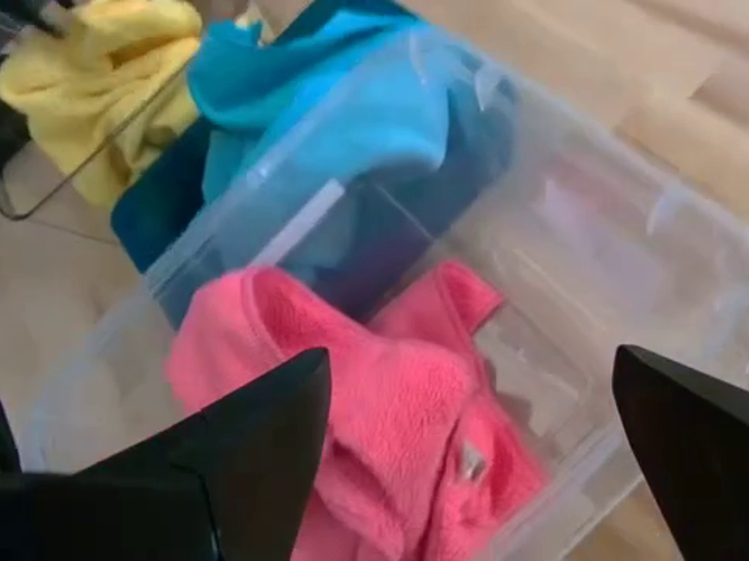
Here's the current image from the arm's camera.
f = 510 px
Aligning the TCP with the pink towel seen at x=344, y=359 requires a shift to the left.
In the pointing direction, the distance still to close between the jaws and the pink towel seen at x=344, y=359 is 11 centimeters.
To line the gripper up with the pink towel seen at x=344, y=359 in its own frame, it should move 5 centimeters to the left and 6 centimeters down.
